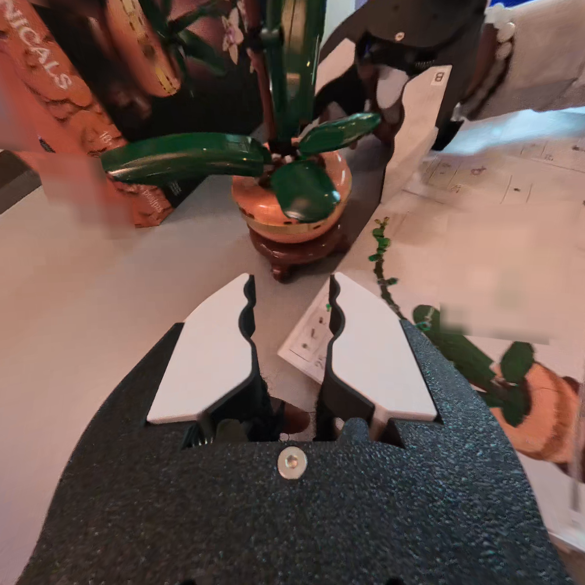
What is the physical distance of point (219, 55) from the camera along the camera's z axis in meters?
0.233

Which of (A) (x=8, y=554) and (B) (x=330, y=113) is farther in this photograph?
(B) (x=330, y=113)

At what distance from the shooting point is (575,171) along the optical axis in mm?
231

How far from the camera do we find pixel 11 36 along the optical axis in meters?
0.131

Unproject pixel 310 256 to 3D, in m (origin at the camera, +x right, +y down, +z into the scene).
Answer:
(0.013, -0.027, 0.185)

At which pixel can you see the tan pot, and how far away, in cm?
(262, 206), 15.0 cm

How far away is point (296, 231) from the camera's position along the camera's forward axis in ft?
0.522

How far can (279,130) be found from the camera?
0.140 meters

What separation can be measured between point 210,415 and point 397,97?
0.262m

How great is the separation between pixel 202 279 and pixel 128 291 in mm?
67

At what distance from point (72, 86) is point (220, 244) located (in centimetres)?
13.7

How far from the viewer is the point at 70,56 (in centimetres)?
15.2

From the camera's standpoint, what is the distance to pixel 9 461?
16.2cm

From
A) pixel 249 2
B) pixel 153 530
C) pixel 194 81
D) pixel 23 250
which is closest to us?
pixel 153 530

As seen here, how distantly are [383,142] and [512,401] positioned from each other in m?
0.249

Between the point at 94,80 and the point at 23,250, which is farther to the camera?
the point at 23,250

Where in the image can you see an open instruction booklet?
[475, 228]

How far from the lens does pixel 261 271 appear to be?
21.4cm

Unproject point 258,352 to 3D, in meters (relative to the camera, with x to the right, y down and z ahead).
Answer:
(-0.025, 0.045, 0.181)
